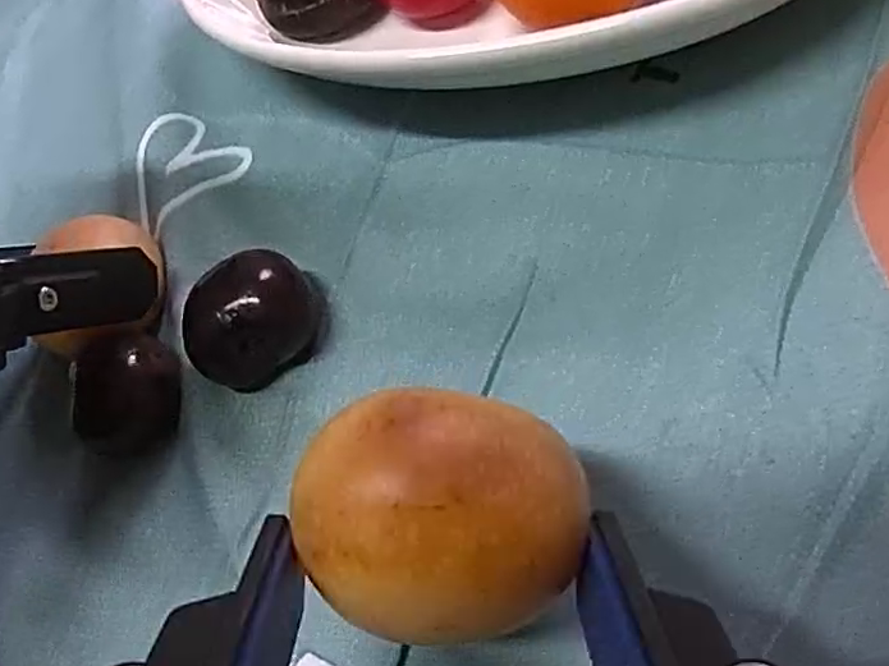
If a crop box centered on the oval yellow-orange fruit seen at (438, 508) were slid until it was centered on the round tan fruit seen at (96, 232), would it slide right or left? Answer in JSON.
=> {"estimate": "left"}
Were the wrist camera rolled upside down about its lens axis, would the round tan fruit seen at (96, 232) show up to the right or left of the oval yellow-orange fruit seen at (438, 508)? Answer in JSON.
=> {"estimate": "right"}
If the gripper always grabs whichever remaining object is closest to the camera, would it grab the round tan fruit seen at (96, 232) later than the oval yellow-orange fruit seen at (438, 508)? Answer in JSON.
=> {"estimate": "yes"}
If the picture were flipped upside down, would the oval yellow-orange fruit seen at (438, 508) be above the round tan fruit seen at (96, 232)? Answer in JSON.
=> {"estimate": "yes"}
